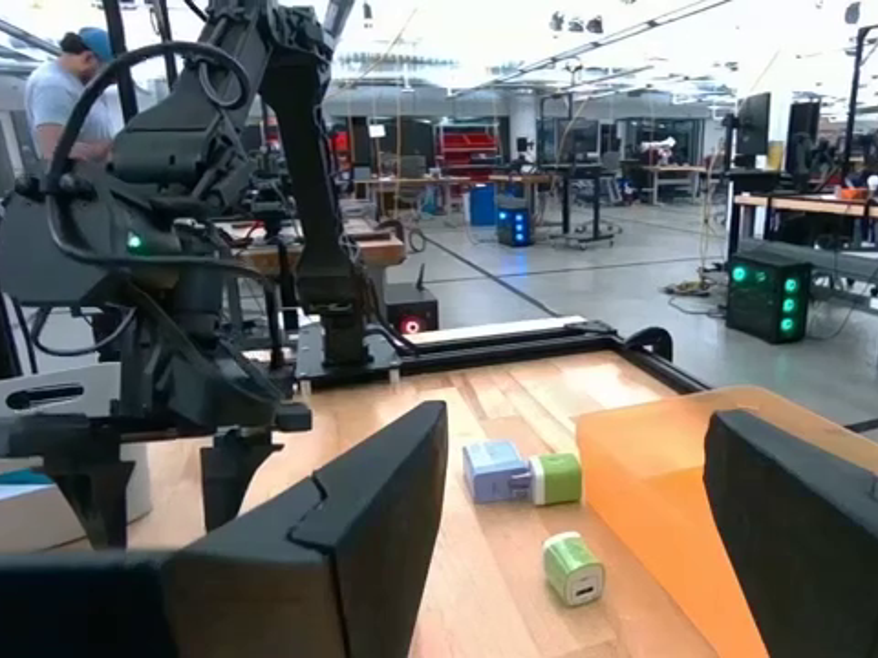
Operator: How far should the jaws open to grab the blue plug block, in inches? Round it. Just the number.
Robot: 2
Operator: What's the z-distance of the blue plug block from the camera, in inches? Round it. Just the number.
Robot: 19
